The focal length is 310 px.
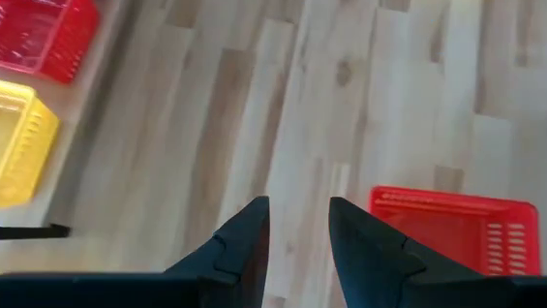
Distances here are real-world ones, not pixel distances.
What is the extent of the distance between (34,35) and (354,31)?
384 mm

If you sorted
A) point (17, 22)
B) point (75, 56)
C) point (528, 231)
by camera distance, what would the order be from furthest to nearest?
point (17, 22) → point (75, 56) → point (528, 231)

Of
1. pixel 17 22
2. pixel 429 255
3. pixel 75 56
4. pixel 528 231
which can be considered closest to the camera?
pixel 429 255

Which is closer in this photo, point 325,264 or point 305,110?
point 325,264

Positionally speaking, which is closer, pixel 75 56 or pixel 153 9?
pixel 75 56

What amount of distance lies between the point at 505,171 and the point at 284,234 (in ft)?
0.850

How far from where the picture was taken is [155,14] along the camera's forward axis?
1.328 feet

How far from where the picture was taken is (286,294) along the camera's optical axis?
1.070 ft

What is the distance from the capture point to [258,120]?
369mm

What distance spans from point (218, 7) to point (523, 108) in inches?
15.38

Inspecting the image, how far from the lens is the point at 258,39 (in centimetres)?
39.2

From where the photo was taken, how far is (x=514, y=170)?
34.7 centimetres

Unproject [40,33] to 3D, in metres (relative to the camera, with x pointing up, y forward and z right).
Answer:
(0.142, 0.370, -0.275)

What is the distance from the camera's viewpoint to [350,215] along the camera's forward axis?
0.088 metres

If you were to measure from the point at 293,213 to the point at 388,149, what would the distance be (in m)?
0.130

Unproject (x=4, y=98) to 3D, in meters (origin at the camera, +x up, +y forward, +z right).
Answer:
(0.055, 0.308, -0.265)

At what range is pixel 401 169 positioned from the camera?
1.151ft

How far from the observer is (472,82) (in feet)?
1.216

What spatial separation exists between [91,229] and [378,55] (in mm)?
389

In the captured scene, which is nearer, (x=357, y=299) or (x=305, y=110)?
(x=357, y=299)

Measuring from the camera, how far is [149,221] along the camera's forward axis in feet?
1.138

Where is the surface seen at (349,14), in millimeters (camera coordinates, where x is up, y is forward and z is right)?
(177, 396, 97)

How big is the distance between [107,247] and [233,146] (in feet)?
0.579
